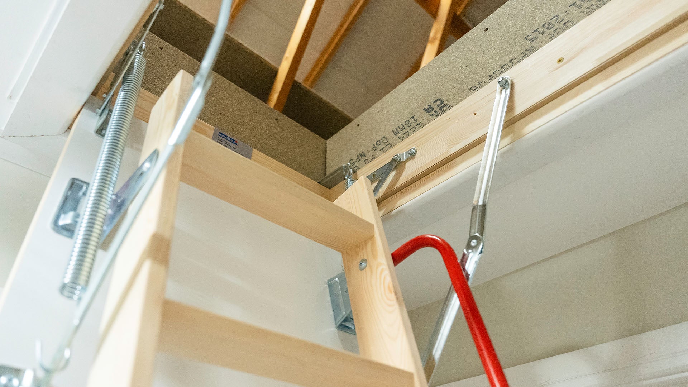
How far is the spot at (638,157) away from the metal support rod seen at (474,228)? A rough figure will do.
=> Approximately 16in
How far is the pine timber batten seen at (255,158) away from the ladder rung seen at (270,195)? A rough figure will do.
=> Approximately 14in
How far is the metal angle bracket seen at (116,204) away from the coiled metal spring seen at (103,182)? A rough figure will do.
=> Approximately 2in
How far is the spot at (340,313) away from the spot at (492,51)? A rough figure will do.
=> Approximately 24in
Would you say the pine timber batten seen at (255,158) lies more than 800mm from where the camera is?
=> Yes
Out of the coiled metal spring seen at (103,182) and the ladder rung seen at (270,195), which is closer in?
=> The coiled metal spring
